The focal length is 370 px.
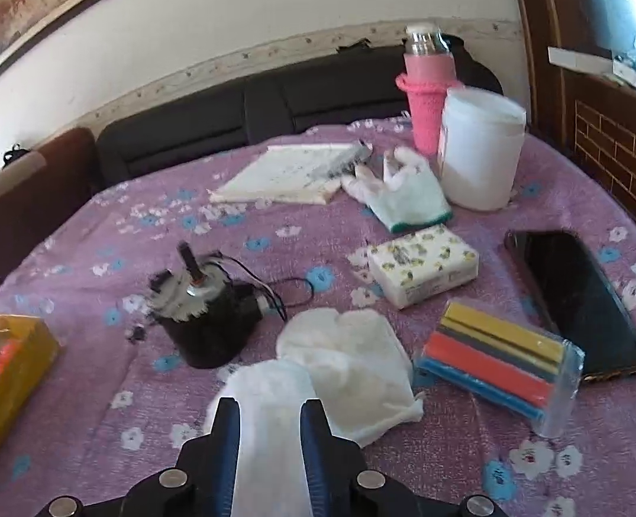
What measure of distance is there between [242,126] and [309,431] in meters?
1.503

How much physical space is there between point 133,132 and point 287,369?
5.574ft

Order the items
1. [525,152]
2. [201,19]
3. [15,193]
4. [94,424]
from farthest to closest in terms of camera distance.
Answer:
[201,19]
[15,193]
[525,152]
[94,424]

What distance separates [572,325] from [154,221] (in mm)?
518

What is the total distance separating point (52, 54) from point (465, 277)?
2251mm

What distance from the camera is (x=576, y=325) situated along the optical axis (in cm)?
19.9

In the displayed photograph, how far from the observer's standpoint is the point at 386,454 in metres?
0.167

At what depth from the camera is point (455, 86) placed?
0.414m

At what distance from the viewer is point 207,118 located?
143.9cm

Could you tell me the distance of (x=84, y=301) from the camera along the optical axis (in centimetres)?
34.1

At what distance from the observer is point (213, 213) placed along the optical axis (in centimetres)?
45.4

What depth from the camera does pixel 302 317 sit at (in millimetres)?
239

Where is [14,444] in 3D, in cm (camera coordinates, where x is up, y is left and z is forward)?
(-14.7, 25.0, 19.1)

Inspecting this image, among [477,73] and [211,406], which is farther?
[477,73]

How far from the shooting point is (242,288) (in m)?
0.271

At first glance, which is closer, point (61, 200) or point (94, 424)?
point (94, 424)

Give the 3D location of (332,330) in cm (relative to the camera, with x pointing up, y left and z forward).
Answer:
(-4.5, -1.0, 22.5)

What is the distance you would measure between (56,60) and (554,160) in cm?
223.0

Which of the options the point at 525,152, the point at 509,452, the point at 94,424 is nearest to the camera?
the point at 509,452

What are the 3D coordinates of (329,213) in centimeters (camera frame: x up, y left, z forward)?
(4.9, -1.3, 39.1)

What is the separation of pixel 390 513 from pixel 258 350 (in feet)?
0.645

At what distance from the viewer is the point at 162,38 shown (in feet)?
4.641

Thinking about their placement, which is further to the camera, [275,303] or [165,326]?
[275,303]
